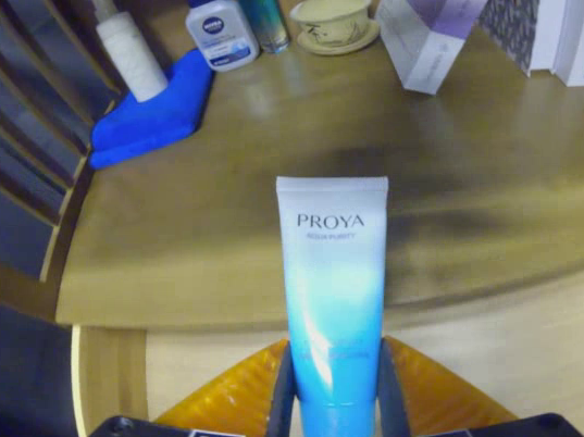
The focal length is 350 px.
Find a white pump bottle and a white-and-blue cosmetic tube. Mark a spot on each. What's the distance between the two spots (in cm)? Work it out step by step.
White pump bottle: pixel (125, 44), depth ≈ 29.1 cm
White-and-blue cosmetic tube: pixel (333, 286), depth ≈ 12.1 cm
Difference across the image ≈ 33.4 cm
Depth difference = 29.1 - 12.1 = 17.0 cm
Straight-line distance = √(difference across the image² + depth difference²) = √(33.4² + 17.0²) = 37.5 cm
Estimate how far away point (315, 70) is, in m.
0.332
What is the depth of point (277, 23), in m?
0.343
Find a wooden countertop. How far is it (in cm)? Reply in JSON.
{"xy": [506, 167], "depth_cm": 22.3}
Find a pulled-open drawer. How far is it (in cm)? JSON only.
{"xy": [537, 341], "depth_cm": 25.0}
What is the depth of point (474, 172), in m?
0.226
